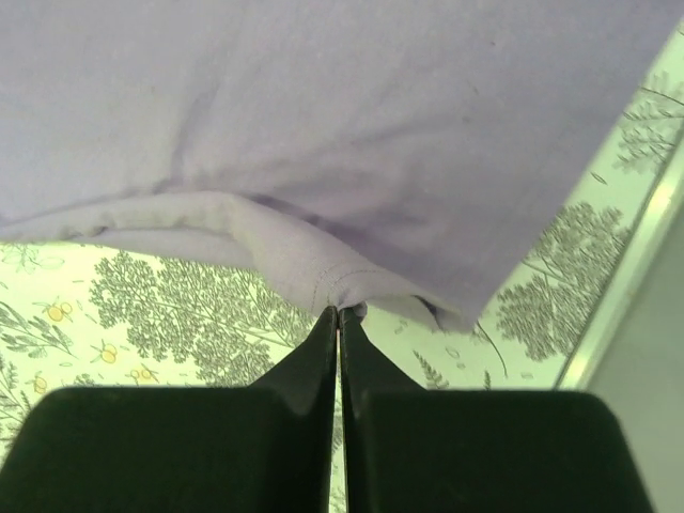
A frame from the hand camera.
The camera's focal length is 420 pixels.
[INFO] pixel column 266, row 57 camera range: 22.4 centimeters
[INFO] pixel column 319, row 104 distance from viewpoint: 22.5 centimeters
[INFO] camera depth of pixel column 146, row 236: 26.1 centimeters
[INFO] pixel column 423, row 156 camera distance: 22.1 centimeters
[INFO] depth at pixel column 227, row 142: 23.8 centimeters
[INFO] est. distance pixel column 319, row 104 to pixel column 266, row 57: 3.8 centimeters
